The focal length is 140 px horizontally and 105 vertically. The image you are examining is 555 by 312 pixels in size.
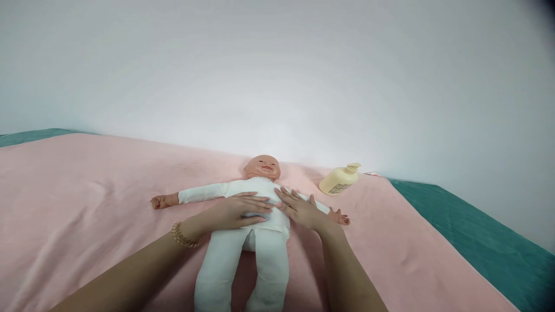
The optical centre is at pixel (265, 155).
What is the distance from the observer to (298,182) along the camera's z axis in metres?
0.495

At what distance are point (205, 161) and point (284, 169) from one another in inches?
11.88

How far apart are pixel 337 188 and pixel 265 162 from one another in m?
0.247

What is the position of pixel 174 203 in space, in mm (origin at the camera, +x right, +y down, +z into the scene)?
(-216, 153, 326)

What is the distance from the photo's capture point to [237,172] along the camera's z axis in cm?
48.5

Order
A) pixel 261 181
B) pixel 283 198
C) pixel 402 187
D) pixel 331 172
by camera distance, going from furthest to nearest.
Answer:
pixel 402 187 > pixel 331 172 > pixel 261 181 > pixel 283 198

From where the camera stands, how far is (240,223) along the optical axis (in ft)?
0.861

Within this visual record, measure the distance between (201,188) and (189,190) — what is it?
2.6cm

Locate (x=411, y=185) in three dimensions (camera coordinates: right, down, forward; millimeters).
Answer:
(691, 187, 649)

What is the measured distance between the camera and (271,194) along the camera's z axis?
1.187 feet

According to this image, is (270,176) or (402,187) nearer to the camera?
(270,176)

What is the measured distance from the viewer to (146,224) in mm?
291

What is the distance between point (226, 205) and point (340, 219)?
303 mm

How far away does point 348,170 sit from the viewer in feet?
1.288

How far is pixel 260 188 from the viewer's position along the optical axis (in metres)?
0.369

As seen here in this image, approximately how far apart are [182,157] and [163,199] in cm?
21.9

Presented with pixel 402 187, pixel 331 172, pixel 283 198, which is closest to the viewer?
pixel 283 198

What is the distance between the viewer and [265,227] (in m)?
0.269

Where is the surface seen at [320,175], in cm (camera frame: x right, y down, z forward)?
(22.7, 11.1, 56.6)

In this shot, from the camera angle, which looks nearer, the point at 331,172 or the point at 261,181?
the point at 261,181

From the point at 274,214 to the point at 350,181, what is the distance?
25.7 cm

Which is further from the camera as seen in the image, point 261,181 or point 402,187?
point 402,187

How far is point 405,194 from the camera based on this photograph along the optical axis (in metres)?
0.557
